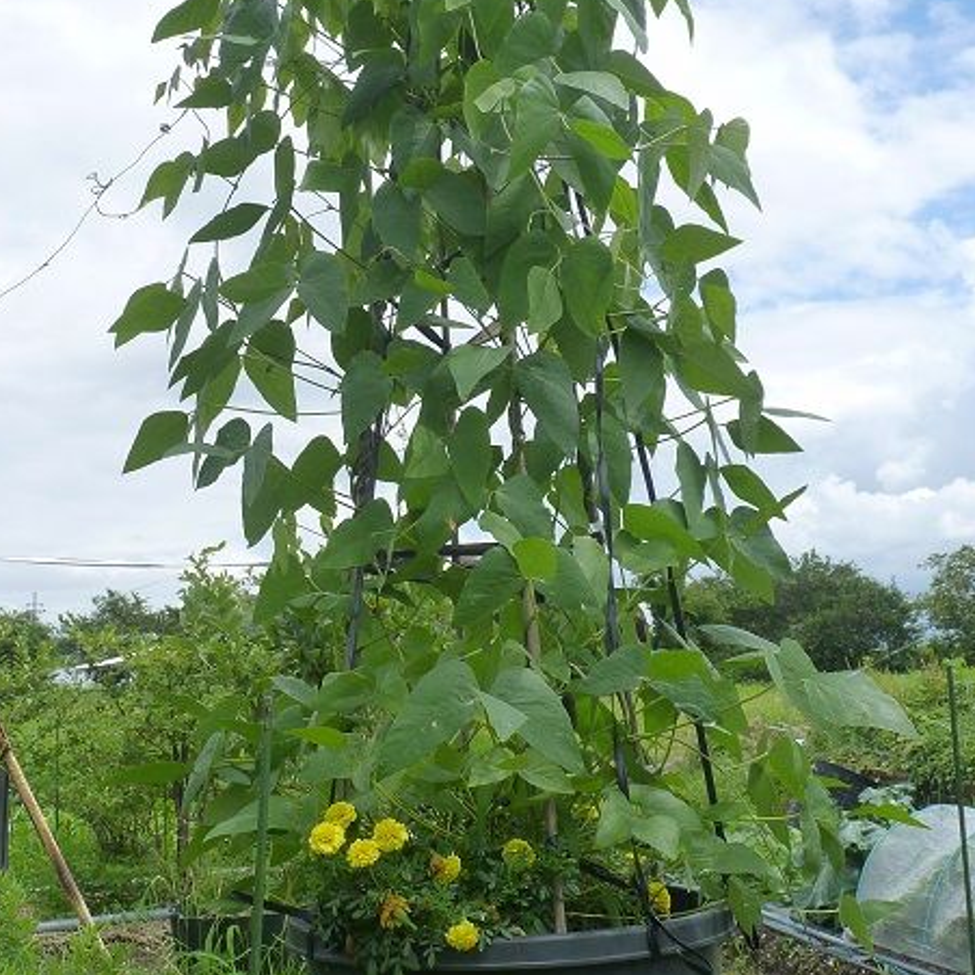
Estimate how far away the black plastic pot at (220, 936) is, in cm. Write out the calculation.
Endpoints: (172, 940), (285, 936)
Actual span ~ 26.1 cm
Span in pixels = sqrt((285 - 172)**2 + (940 - 936)**2) = 113 px
Focal length ~ 1510 px
Depth = focal length * actual span / span in pixels = 1510 * 26.1 / 113 = 348.8 cm
